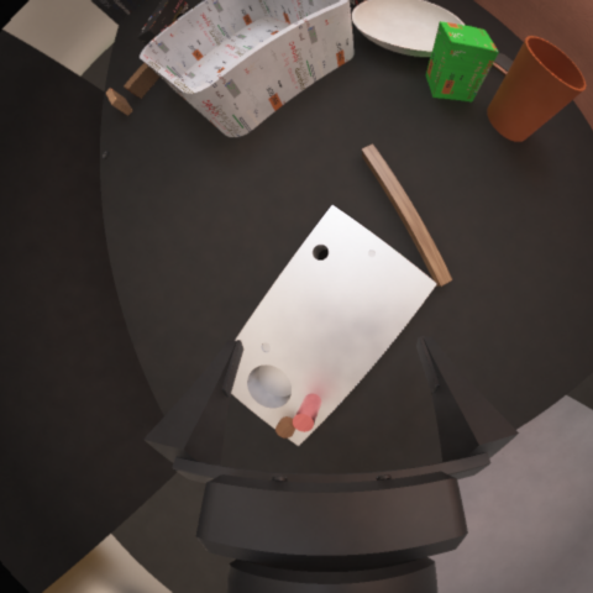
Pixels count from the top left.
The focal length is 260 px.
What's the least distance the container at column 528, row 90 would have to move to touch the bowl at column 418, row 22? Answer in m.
0.066
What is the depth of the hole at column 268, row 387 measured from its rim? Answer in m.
0.027
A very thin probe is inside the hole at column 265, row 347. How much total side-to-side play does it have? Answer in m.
0.009
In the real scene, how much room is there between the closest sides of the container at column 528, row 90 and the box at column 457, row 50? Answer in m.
0.017
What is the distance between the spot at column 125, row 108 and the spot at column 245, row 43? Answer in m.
0.220
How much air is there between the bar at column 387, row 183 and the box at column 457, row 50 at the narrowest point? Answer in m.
0.109
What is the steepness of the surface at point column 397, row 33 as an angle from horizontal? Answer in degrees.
0
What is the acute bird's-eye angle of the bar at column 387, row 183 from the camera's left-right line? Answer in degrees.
62
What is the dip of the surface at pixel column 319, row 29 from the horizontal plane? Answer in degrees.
90
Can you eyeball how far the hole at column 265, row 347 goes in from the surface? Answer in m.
0.003
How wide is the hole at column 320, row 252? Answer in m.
0.014
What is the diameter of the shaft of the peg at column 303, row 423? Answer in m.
0.016
